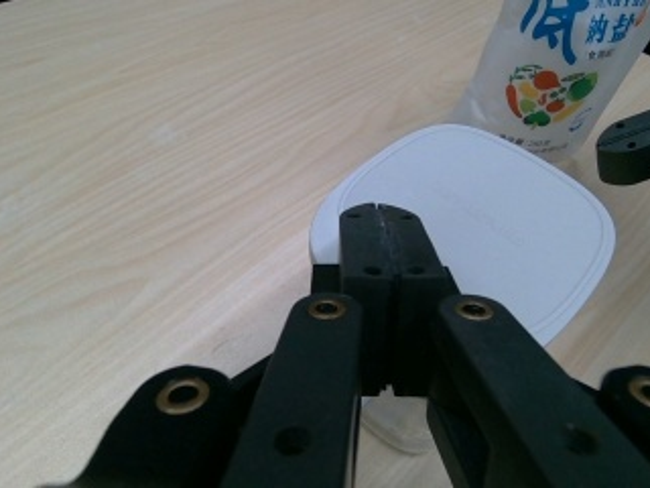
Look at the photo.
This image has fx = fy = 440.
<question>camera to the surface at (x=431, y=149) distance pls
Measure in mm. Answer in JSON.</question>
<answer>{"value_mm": 141}</answer>
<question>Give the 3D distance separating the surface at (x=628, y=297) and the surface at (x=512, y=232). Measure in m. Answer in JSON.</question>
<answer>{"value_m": 0.19}</answer>
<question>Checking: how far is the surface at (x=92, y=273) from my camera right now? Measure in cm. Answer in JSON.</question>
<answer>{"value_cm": 25}</answer>
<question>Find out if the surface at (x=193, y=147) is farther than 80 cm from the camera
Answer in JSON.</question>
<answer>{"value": false}</answer>
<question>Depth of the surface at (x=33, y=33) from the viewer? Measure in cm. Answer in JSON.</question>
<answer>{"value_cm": 39}</answer>
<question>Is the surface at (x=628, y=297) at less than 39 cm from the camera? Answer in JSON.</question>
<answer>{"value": true}</answer>
